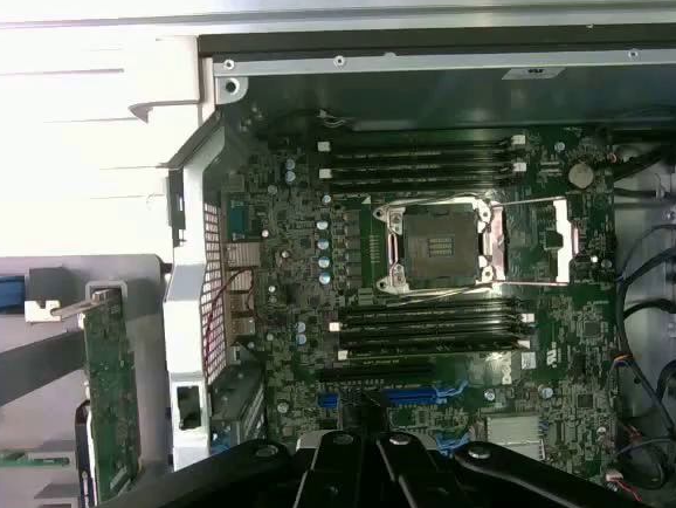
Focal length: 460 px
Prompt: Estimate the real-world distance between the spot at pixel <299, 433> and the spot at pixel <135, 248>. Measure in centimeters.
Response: about 19.9 centimeters

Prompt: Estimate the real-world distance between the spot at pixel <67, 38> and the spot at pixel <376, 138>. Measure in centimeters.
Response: about 26.1 centimeters

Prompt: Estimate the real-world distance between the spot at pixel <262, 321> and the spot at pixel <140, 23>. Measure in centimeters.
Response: about 25.7 centimeters

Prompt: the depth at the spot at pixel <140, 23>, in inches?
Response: about 14.6 inches

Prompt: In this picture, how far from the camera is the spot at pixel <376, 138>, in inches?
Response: about 14.0 inches

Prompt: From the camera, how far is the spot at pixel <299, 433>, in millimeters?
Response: about 359 millimeters

